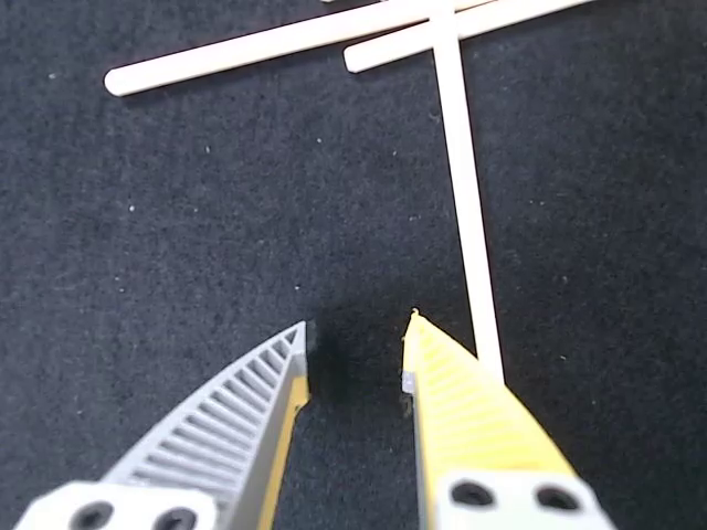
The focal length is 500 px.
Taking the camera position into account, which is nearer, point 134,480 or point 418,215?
point 134,480

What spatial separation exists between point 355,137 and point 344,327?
0.045 meters

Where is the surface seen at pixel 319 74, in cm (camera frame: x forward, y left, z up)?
(11.7, 0.5, 4.3)

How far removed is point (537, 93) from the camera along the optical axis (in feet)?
0.380

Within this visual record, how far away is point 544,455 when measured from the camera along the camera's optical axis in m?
0.082

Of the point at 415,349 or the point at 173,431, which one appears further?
the point at 415,349

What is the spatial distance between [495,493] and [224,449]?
1.71 inches

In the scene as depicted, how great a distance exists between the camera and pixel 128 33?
0.118 metres

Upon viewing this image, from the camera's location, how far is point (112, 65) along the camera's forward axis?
0.119m

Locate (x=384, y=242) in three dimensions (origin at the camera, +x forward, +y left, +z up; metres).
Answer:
(0.120, -0.010, 0.004)

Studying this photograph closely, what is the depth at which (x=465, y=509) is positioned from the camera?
0.226 feet

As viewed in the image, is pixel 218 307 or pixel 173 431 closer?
pixel 173 431

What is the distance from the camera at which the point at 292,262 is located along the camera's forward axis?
4.77 inches

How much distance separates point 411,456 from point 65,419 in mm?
87

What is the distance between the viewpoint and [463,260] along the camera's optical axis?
0.119 metres

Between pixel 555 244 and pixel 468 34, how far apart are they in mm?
52

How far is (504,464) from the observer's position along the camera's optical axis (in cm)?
8.1

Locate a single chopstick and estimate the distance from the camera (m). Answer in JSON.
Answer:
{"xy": [464, 199], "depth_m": 0.117}
